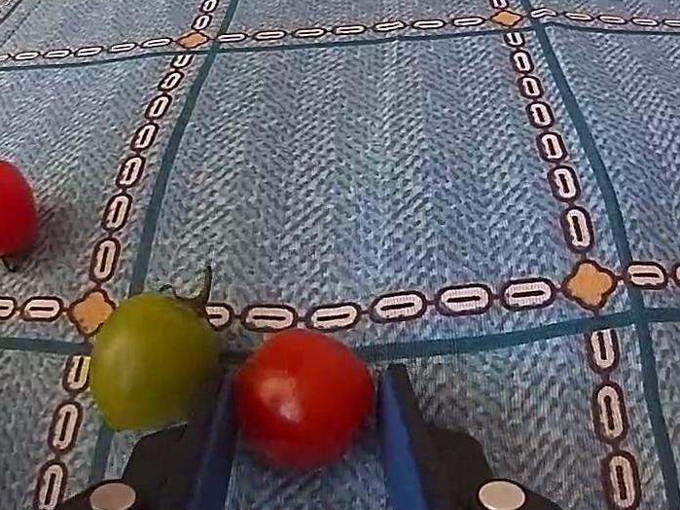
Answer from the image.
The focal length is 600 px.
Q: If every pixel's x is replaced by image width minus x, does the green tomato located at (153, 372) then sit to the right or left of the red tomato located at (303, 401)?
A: Right.
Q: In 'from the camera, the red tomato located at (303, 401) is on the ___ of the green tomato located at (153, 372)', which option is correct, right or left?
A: Right.
